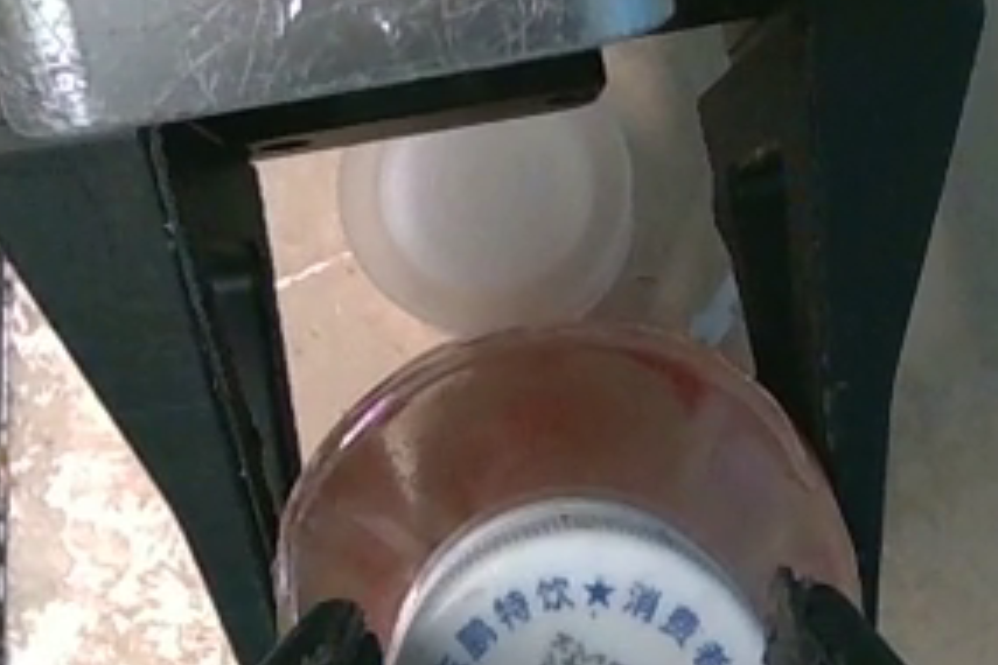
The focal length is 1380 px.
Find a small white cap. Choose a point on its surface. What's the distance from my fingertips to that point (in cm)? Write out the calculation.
Where the fingertips would meet: pixel (575, 662), depth ~ 9.6 cm
Small white cap: pixel (488, 229), depth ~ 28.4 cm
Ahead = object depth - fingertip depth = 28.4 - 9.6 = 18.8 cm
Right of the fingertips ~ -1.5 cm
Down from the fingertips ~ -2.6 cm
Distance = sqrt(ahead**2 + right**2 + down**2) = sqrt(18.8**2 + (-1.5)**2 + (-2.6)**2) = 19.0 cm
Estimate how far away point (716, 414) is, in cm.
14.1
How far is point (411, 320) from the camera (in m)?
0.293
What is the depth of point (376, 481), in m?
0.142
